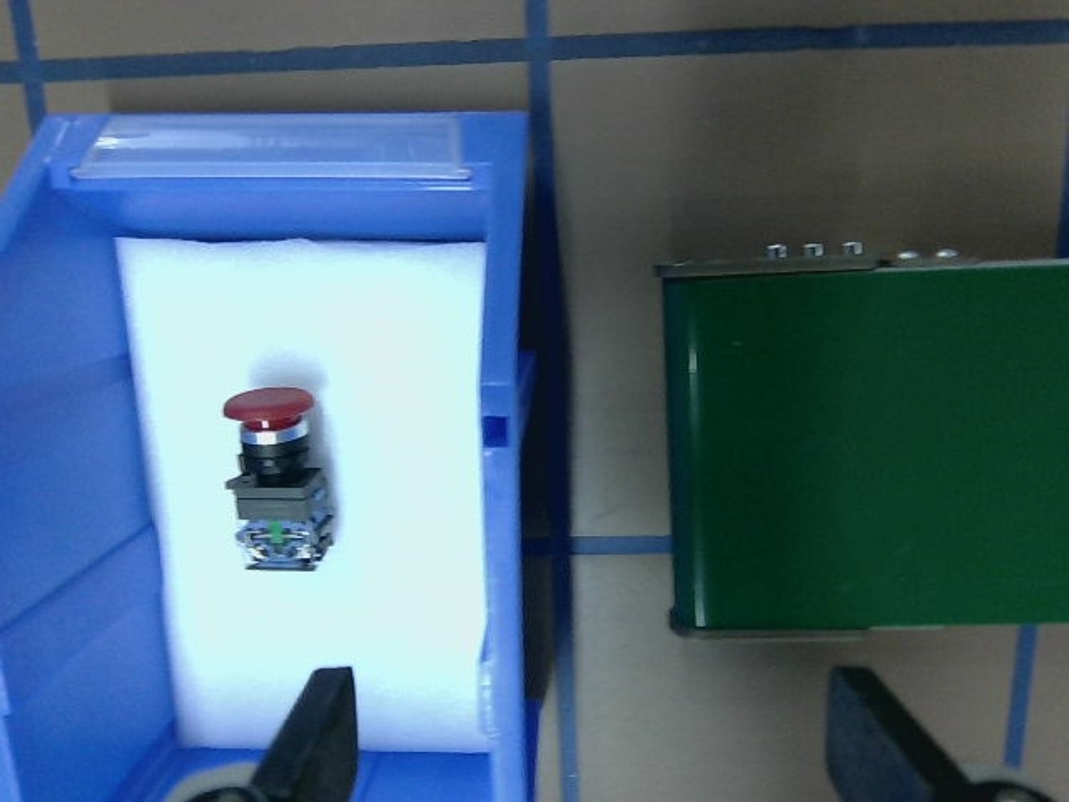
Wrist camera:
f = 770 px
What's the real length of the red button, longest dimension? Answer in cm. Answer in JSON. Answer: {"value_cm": 3.6}
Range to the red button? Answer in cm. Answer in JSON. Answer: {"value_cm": 32.6}
